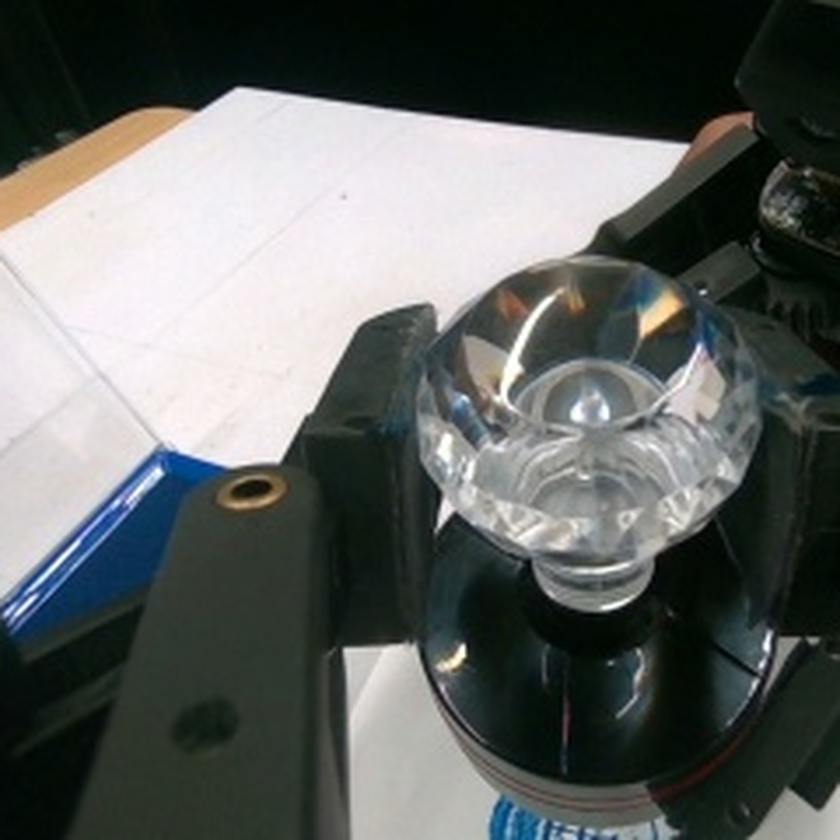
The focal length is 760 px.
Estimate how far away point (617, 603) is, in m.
0.10
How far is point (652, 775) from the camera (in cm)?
9.4
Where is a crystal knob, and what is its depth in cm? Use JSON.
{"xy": [586, 400], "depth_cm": 8.5}
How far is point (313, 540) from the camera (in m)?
0.07
